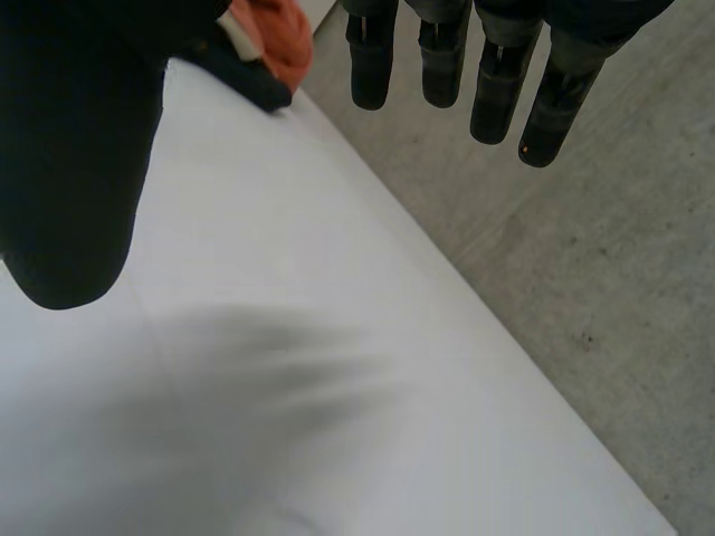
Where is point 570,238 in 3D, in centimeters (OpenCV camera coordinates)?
(30.1, -3.6, 60.9)

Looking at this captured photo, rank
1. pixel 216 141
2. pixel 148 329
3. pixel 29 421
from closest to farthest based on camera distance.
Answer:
pixel 29 421
pixel 148 329
pixel 216 141

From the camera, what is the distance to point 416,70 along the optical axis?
77.9 centimetres

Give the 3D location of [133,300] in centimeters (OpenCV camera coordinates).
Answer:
(-10.2, 1.7, 20.3)

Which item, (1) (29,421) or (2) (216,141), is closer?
(1) (29,421)

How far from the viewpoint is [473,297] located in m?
0.64

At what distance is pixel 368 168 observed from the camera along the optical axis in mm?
811

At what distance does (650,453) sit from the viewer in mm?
532

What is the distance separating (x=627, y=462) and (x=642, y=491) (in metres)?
0.03

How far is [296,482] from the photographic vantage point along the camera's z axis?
19.2 cm

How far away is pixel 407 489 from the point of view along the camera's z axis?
236mm

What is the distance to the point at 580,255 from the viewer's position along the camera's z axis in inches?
23.61

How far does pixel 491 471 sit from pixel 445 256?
0.44 m

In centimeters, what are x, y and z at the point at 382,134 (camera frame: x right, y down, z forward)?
(5.3, -23.8, 80.8)

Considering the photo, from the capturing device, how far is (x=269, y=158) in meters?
0.47

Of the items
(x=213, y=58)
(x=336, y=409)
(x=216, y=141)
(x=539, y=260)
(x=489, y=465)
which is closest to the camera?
(x=336, y=409)

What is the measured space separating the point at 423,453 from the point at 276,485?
117 millimetres

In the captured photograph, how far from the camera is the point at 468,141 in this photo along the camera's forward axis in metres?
0.71

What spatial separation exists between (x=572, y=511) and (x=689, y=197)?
41.2cm

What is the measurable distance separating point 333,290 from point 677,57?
1.826ft

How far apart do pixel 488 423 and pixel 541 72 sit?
0.53 meters

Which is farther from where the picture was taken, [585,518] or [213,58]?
[213,58]

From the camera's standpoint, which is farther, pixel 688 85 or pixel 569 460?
pixel 688 85
